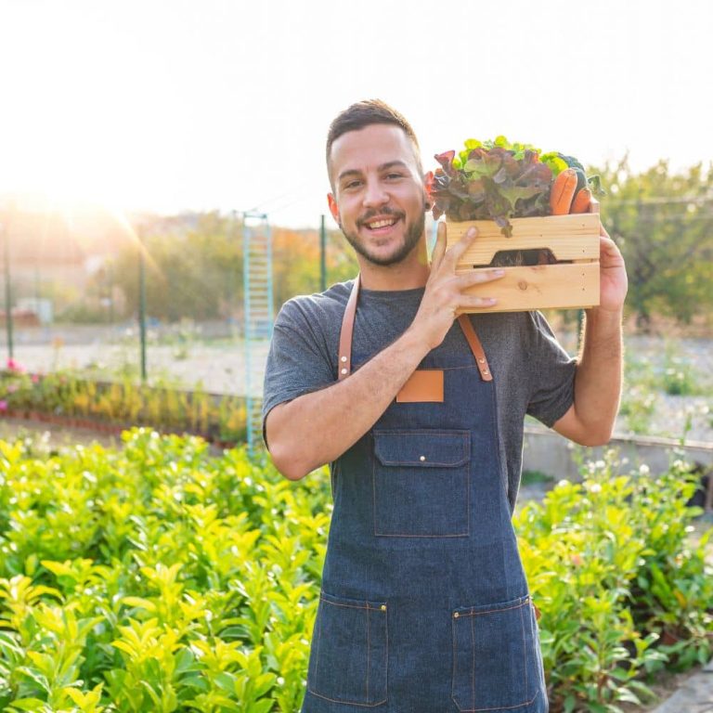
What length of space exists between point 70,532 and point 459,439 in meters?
2.54

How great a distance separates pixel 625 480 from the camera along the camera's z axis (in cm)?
409

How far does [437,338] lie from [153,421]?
8203 millimetres

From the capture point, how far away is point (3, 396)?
1056cm

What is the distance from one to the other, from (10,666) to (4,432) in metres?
7.19

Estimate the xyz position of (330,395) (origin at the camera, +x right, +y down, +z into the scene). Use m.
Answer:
(-0.05, 0.07, 1.59)

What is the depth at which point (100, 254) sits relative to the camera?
3544cm

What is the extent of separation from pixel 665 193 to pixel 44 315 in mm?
19399

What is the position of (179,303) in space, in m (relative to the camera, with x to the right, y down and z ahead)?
(-5.49, -1.66, 26.80)

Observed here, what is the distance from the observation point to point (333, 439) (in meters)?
1.59

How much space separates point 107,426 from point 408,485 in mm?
8345

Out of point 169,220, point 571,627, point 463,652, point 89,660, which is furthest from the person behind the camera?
point 169,220

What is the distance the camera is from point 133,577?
3139 millimetres

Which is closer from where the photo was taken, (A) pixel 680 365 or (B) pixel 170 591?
(B) pixel 170 591

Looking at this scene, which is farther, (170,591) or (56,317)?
(56,317)

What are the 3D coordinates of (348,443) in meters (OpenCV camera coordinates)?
(-0.01, 0.16, 1.59)

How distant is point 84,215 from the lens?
35000mm

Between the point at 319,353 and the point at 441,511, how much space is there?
16.0 inches

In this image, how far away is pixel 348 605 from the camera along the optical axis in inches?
66.0

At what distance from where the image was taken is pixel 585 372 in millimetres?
1817

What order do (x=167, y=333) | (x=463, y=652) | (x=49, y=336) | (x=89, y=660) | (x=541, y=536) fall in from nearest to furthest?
(x=463, y=652) < (x=89, y=660) < (x=541, y=536) < (x=167, y=333) < (x=49, y=336)

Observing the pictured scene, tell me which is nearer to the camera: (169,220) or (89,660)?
(89,660)

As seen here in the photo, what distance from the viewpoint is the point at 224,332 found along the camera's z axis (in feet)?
82.8
